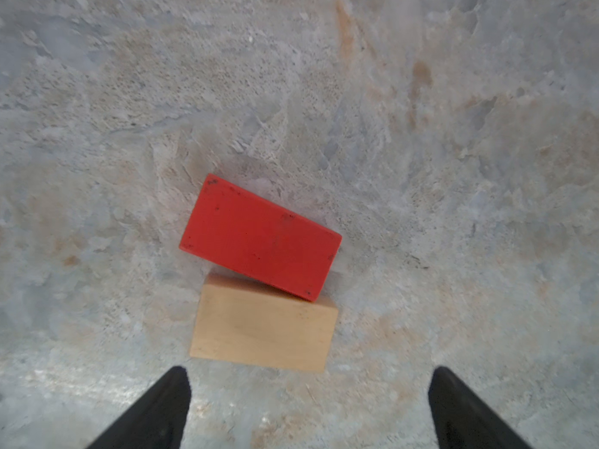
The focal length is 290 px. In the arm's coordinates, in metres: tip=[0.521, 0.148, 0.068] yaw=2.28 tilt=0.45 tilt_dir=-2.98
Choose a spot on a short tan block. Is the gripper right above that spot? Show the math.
Short tan block: pixel (257, 326)
Going straight down, the gripper lands at: (295, 334)
Error right in the image ≈ -0.016 m
Error up in the image ≈ 0.004 m
Image right, in the arm's axes = (cos(yaw), sin(yaw)) = (cos(2.28), sin(2.28)) = (-0.651, 0.759)
Image up, in the arm's axes = (-sin(yaw), cos(yaw)) = (-0.759, -0.651)
Move = error right × image right + error up × image up = -0.016 × (-0.651, 0.759) + 0.004 × (-0.759, -0.651) = (0.007, -0.015) m
New position = tip + move = (0.521, 0.148) + (0.007, -0.015) = (0.528, 0.133) m
Distance to move = √(0.007² + (-0.015)²) = 0.017 m
Lined up (within 0.02 m)? 0.017 < 0.02, so yes
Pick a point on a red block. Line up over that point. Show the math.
Red block: pixel (242, 231)
Going straight down, the gripper lands at: (295, 334)
Error right in the image ≈ -0.022 m
Error up in the image ≈ 0.044 m
Image right, in the arm's axes = (cos(yaw), sin(yaw)) = (cos(2.28), sin(2.28)) = (-0.651, 0.759)
Image up, in the arm's axes = (-sin(yaw), cos(yaw)) = (-0.759, -0.651)
Move = error right × image right + error up × image up = -0.022 × (-0.651, 0.759) + 0.044 × (-0.759, -0.651) = (-0.019, -0.045) m
New position = tip + move = (0.521, 0.148) + (-0.019, -0.045) = (0.502, 0.103) m
Distance to move = √((-0.019)² + (-0.045)²) = 0.049 m
Lined up before moving (within 0.02 m)? 0.049 ≥ 0.02, so no
